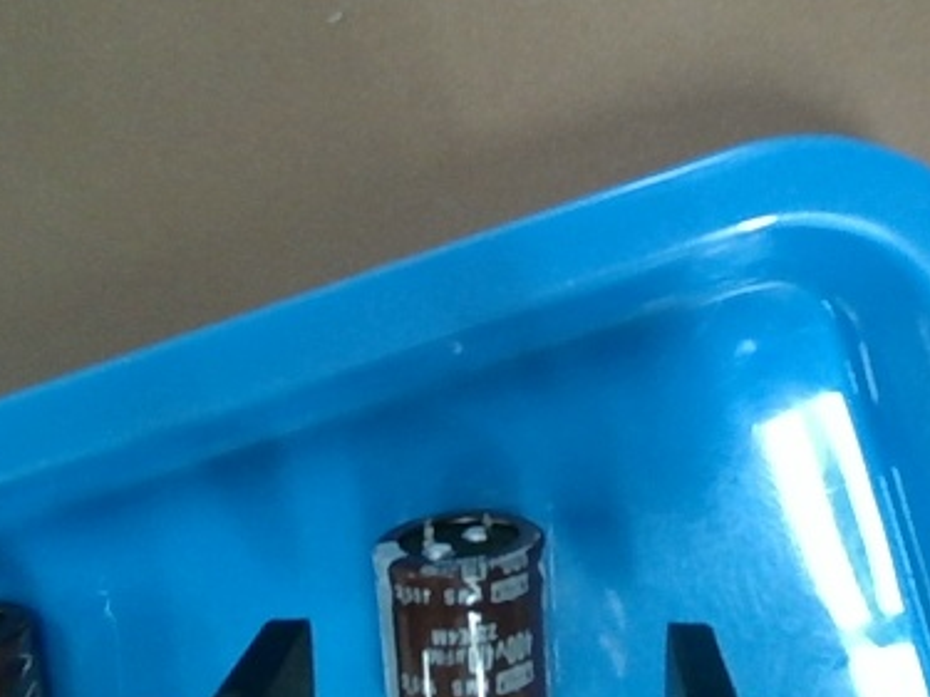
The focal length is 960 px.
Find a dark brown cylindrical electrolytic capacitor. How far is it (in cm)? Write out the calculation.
Location: (457, 576)
Edge pixels: (387, 668), (543, 661)
Size in pixels = √((543 − 387)² + (668 − 661)²) = 156 px
True size ≈ 2.6 cm
Distance = focal length × true size ÷ size in pixels = 960 × 2.6 ÷ 156 = 16.0 cm
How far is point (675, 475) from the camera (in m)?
0.18
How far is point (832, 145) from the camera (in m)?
0.14
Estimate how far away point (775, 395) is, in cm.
17.8
